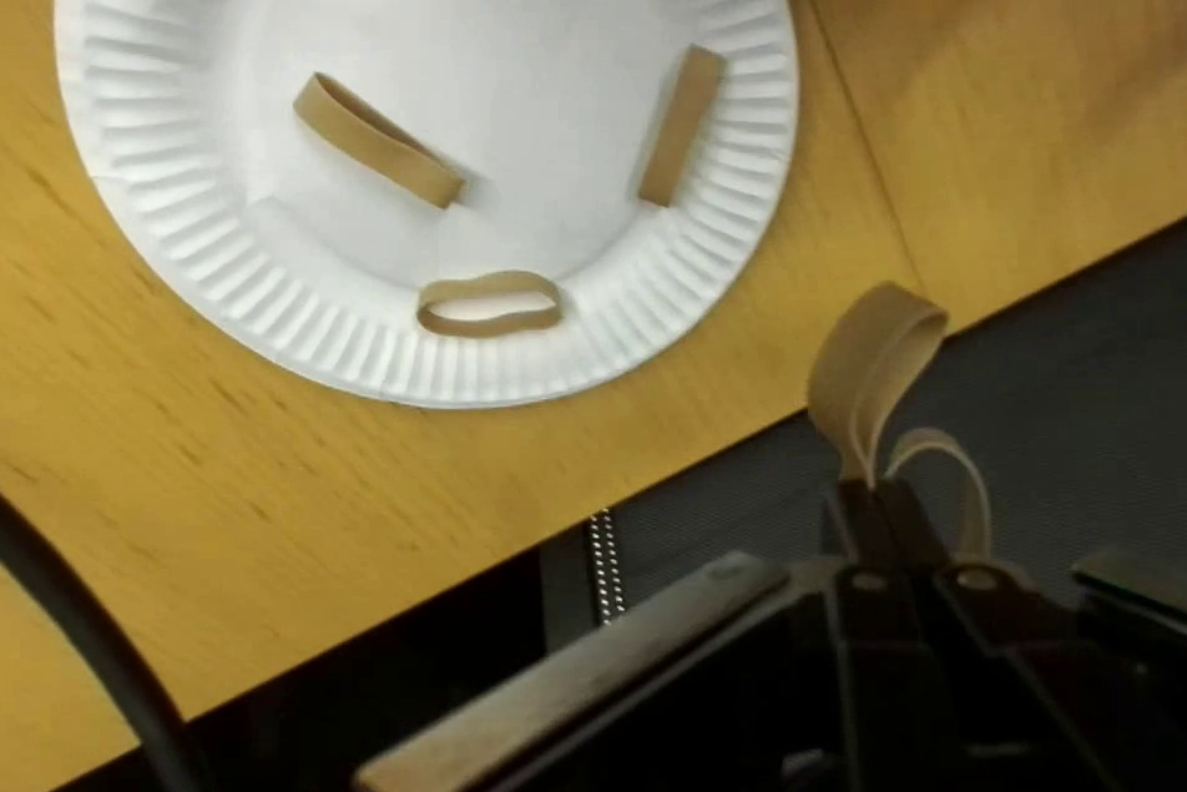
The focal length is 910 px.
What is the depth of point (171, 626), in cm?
43.8
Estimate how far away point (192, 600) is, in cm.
43.0
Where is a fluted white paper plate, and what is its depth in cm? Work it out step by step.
Pixel: (176, 207)
Edges: (106, 204), (777, 204)
Apparent size = 777 - 106 = 671 px
Physical size ~ 22.2 cm
Distance = focal length * physical size / apparent size = 910 * 22.2 / 671 = 30.1 cm
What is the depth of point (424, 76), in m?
0.297
